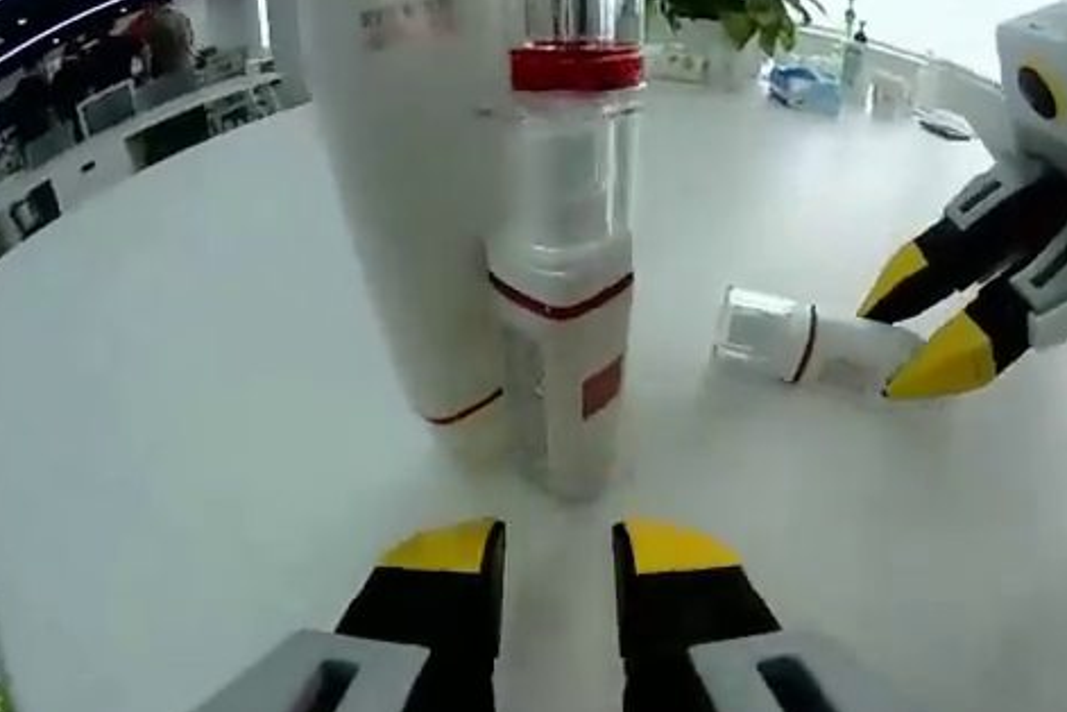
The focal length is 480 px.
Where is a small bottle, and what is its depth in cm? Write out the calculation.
Position in the image: (578, 69)
Edge pixels: (506, 205), (628, 212)
Span in the image = sqrt((628 - 506)^2 + (212 - 205)^2) = 122 px
True span: about 2.7 cm
Depth = focal length * true span / span in the image = 480 * 2.7 / 122 = 10.6 cm
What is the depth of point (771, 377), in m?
0.195
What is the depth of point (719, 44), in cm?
75.2
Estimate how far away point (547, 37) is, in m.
0.114
